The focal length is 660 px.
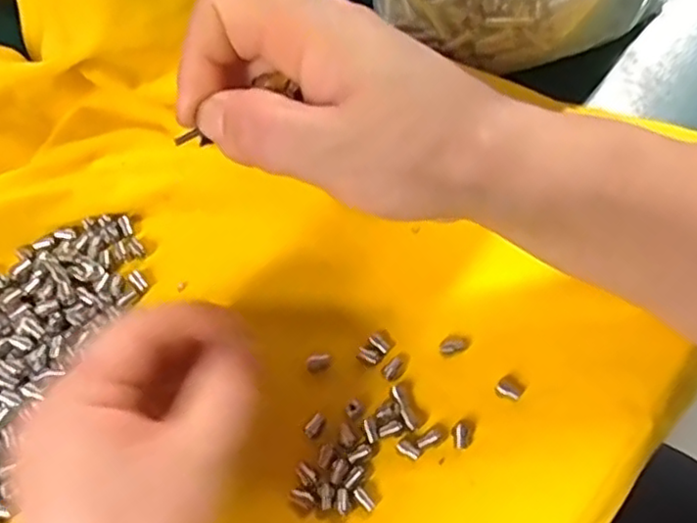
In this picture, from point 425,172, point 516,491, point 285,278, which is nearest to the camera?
point 425,172

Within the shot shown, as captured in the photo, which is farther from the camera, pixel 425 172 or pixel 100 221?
pixel 100 221

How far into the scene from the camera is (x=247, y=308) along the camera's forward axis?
303 mm

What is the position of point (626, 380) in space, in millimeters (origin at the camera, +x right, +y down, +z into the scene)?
(118, 50, 276)

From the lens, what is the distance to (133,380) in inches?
8.27

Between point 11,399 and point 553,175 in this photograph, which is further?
point 11,399

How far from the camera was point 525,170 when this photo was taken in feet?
0.667

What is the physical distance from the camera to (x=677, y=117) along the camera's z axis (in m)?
0.328

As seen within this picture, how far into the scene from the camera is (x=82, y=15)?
303 millimetres

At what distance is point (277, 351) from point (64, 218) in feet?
0.407

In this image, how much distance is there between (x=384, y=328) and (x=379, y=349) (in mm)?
10

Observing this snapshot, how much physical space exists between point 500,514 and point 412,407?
0.055 m

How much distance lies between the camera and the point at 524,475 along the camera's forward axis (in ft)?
0.888

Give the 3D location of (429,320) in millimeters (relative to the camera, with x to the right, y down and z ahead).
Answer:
(36, 27, 295)

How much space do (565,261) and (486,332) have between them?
5.8 centimetres

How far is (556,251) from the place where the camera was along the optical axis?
9.47 inches

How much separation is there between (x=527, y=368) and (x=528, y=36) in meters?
0.146

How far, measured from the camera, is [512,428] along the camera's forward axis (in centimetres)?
27.7

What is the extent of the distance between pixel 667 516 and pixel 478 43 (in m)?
0.334

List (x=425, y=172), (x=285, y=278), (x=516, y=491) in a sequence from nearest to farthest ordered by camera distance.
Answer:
(x=425, y=172)
(x=516, y=491)
(x=285, y=278)

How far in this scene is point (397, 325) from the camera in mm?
295

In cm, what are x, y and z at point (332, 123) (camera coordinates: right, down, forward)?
(-0.5, -3.9, 18.8)

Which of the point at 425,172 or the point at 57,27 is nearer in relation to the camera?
the point at 425,172
